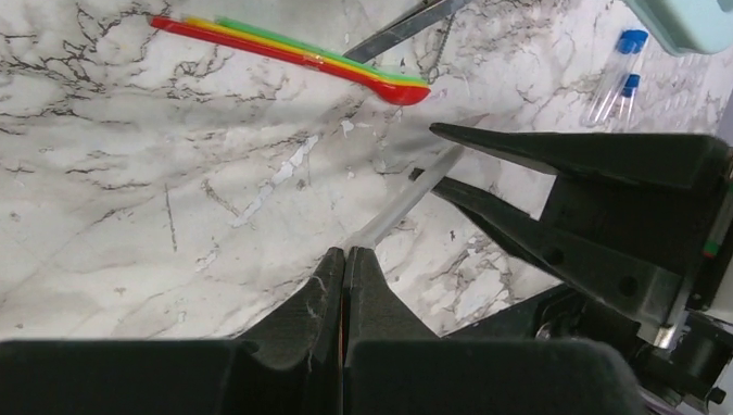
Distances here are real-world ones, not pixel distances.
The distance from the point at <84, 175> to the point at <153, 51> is 5.3cm.
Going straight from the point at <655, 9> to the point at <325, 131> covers 15.5cm.
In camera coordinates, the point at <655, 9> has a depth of 11.1cm.
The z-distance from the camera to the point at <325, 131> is 23.6cm.
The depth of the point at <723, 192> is 16.6cm.
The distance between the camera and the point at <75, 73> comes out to 16.4cm.
